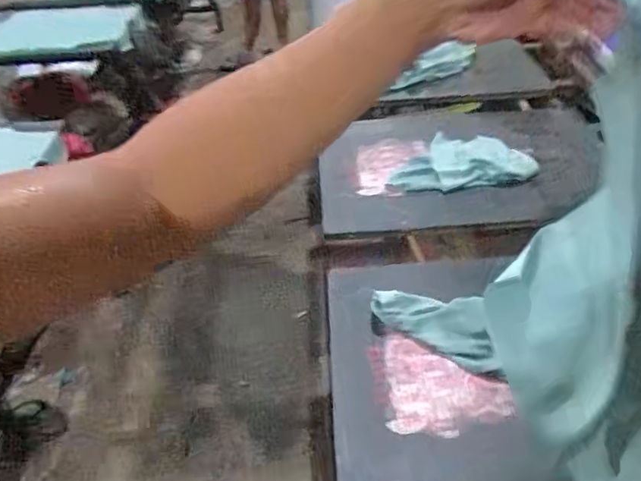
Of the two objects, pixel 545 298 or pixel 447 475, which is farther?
pixel 447 475

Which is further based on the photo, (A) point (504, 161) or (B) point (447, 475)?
(A) point (504, 161)

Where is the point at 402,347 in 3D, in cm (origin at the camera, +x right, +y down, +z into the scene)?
(11.5, 15.0, 75.5)

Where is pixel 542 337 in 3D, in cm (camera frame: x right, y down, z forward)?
(21.3, 9.3, 51.1)

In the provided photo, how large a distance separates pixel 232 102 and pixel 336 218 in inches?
27.79

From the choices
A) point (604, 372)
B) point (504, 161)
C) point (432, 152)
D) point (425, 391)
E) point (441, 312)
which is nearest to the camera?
point (604, 372)

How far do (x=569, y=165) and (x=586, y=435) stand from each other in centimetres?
72.7

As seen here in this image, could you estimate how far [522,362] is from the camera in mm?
527

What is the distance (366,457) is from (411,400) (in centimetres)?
9.6

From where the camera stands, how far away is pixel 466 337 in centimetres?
74.8

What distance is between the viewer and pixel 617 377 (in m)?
0.471

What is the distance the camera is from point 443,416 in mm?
676

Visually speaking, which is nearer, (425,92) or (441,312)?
(441,312)

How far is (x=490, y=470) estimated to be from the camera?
61.3 cm

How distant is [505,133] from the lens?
4.114 feet

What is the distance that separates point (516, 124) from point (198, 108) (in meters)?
1.060

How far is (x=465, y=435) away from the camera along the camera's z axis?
25.73 inches

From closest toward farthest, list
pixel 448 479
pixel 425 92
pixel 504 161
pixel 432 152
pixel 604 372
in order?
1. pixel 604 372
2. pixel 448 479
3. pixel 504 161
4. pixel 432 152
5. pixel 425 92

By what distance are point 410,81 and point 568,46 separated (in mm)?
479

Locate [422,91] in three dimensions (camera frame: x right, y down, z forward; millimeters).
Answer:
(269, -392, 1403)

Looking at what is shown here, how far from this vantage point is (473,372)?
71.4 cm

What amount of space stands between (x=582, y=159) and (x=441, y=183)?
30.5 centimetres

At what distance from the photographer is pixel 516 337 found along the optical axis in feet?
1.735
